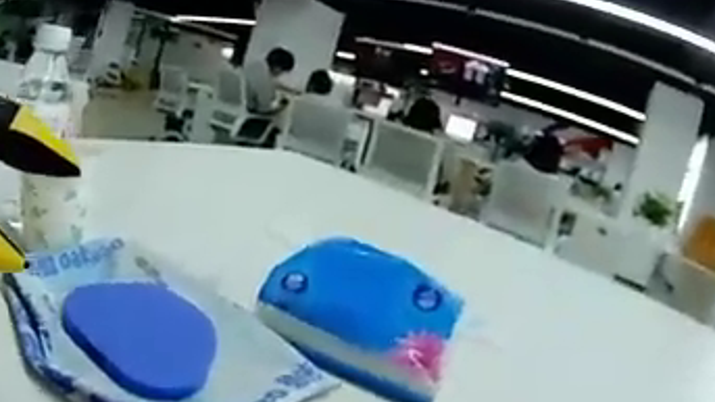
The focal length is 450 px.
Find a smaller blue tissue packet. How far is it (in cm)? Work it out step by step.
Pixel: (351, 305)
Endpoints: (271, 271), (445, 352)
Span in the image = √((445 − 271)² + (352 − 271)²) = 192 px
Real span ≈ 12.6 cm
Distance = focal length × real span ÷ span in the image = 450 × 12.6 ÷ 192 = 29.5 cm
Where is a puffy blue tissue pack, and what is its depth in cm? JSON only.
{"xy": [255, 378], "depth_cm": 22.0}
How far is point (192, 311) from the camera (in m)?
0.261
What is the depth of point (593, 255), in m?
2.736
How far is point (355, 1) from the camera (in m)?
4.625
